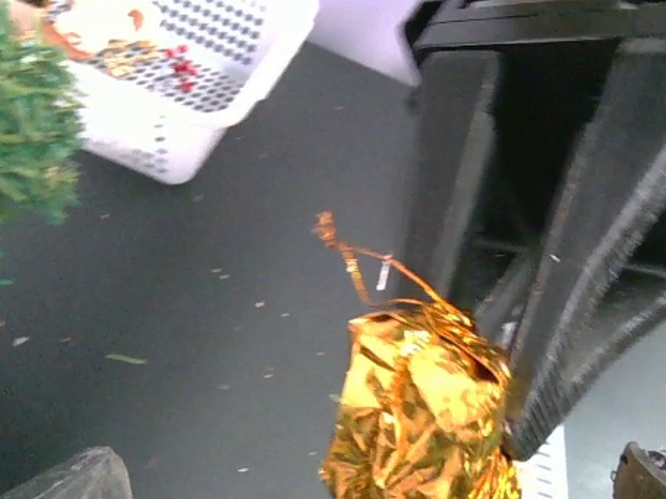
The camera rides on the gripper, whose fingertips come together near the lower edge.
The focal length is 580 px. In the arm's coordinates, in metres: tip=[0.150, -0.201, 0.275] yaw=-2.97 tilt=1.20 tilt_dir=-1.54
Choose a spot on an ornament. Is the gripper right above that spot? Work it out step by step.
Ornament: at (422, 439)
Spot straight below the gripper: (370, 488)
Error right in the picture ≈ 0.006 m
Error up in the picture ≈ 0.007 m
Picture right, in the arm's axes = (cos(yaw), sin(yaw)) = (cos(-2.97), sin(-2.97)) = (-0.985, -0.171)
Picture up, in the arm's axes = (-sin(yaw), cos(yaw)) = (0.171, -0.985)
Move = error right × picture right + error up × picture up = 0.006 × (-0.985, -0.171) + 0.007 × (0.171, -0.985) = (-0.005, -0.008) m
Target = tip + move = (0.150, -0.201) + (-0.005, -0.008) = (0.145, -0.209) m
Length of the move = √((-0.005)² + (-0.008)²) = 0.009 m
Lined up (within 0.02 m)? 0.009 < 0.02, so yes
